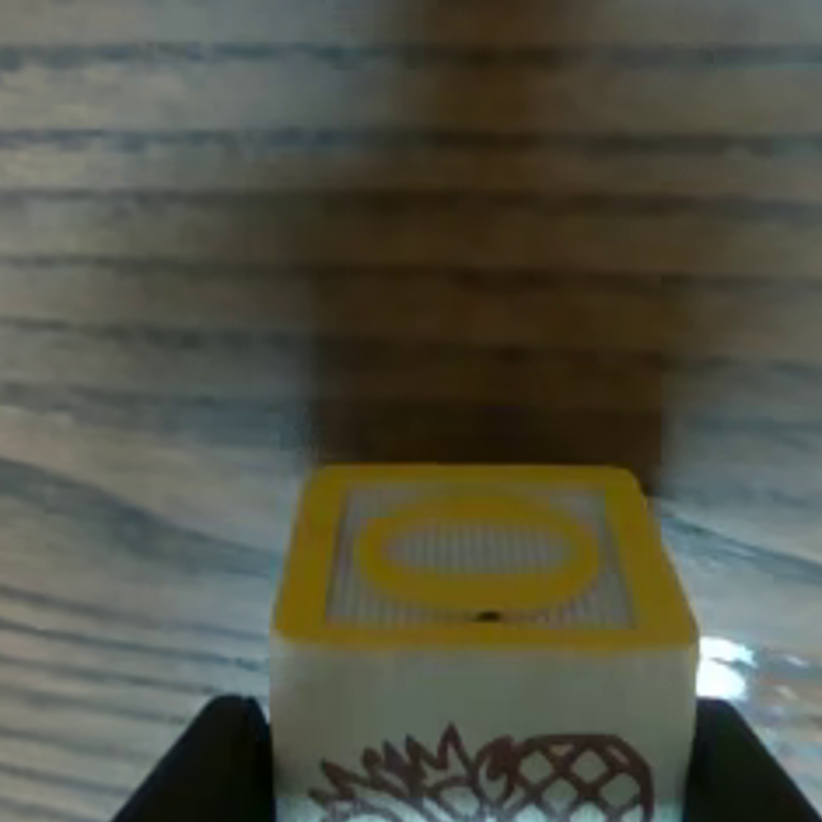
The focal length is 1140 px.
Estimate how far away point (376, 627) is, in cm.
8.1
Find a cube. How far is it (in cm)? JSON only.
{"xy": [487, 638], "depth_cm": 8.0}
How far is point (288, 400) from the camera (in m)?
0.11
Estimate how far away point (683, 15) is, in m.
0.10
